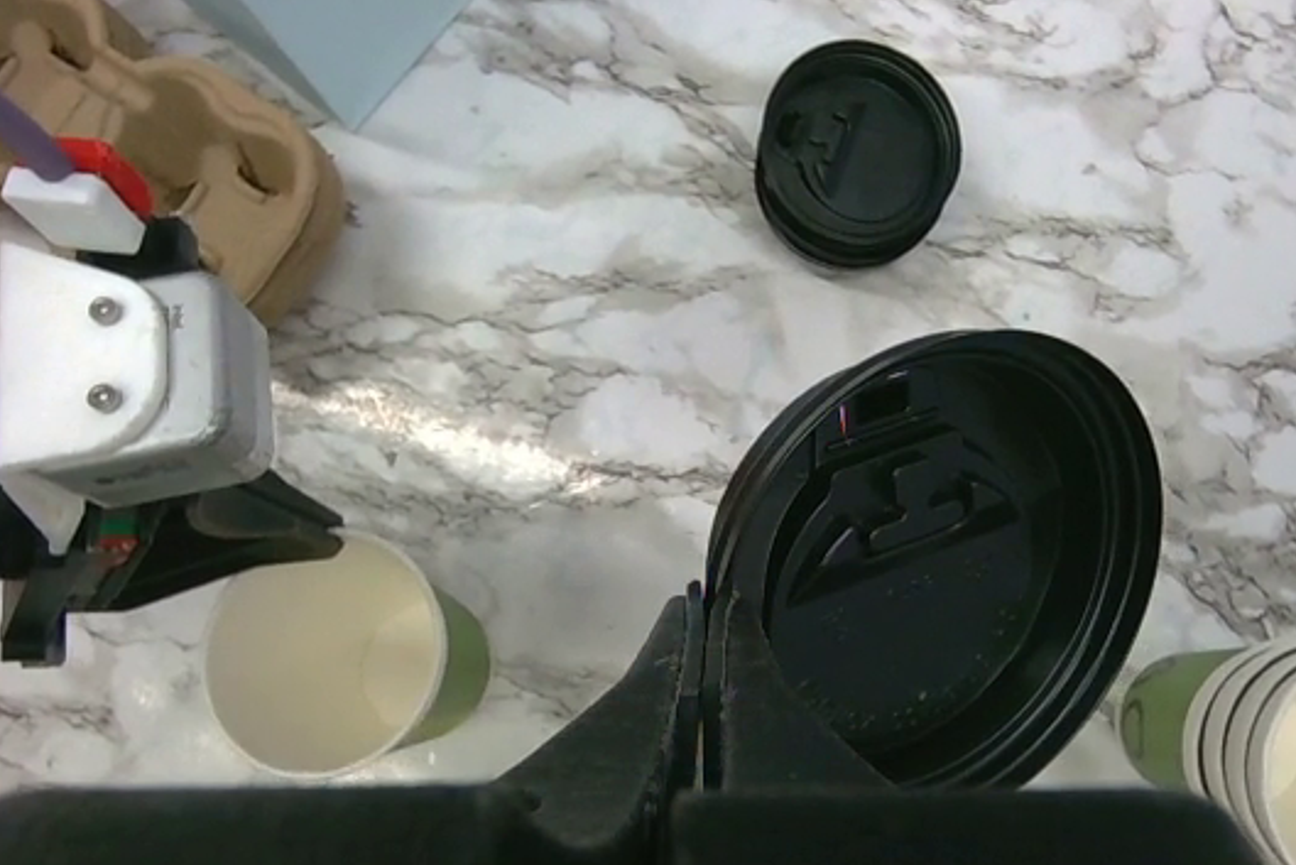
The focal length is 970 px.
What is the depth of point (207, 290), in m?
0.202
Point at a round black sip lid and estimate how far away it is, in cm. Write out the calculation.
Pixel: (858, 143)
Edges: (857, 42), (857, 265)
Apparent span = 265 - 42 = 223 px
Actual span ≈ 9.7 cm
Distance = focal length · actual span / apparent span = 970 · 9.7 / 223 = 42.2 cm
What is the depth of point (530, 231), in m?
0.477
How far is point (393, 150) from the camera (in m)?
0.480
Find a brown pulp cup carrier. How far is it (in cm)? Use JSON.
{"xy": [226, 160], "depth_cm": 44.4}
